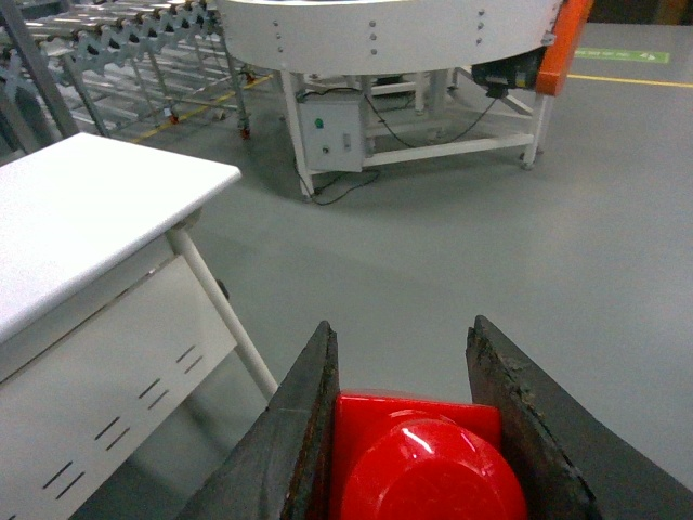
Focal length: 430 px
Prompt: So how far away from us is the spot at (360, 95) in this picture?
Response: 1.827 meters

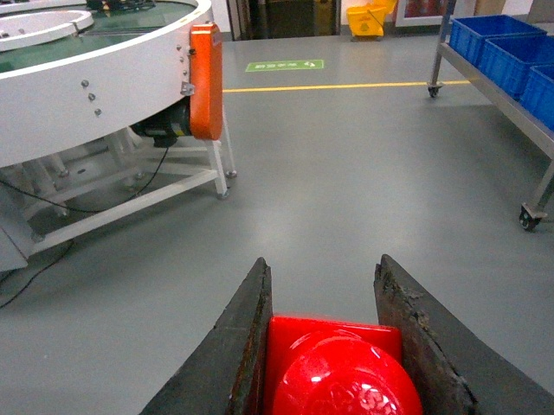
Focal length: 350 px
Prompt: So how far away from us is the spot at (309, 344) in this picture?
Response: 0.079 meters

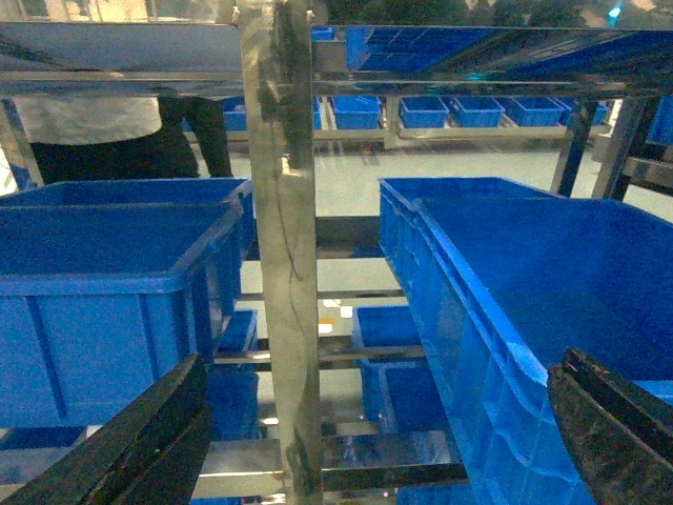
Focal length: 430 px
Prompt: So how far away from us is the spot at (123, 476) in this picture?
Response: 0.071 meters

